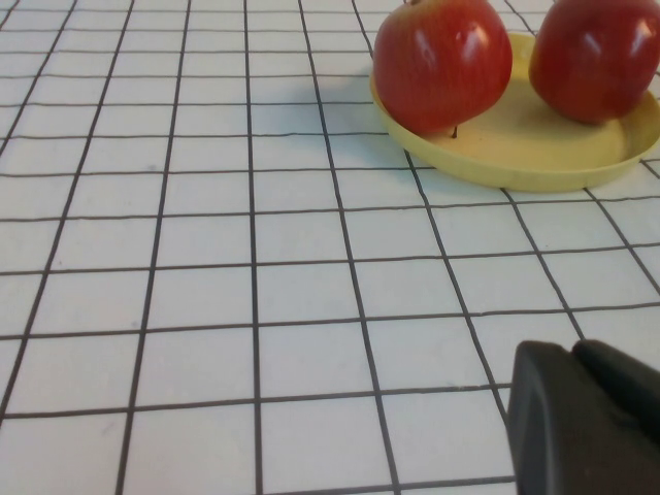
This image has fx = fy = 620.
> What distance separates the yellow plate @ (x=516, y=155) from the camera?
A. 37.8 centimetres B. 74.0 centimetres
A. 37.8 centimetres
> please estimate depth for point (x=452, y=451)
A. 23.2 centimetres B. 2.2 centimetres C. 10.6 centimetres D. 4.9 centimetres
A. 23.2 centimetres
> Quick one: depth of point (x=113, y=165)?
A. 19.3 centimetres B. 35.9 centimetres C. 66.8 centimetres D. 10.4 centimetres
B. 35.9 centimetres
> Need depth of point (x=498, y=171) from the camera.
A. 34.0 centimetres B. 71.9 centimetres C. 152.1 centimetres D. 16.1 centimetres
A. 34.0 centimetres
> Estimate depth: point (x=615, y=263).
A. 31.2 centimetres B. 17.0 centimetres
A. 31.2 centimetres
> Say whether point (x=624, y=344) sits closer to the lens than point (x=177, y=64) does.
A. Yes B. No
A. Yes
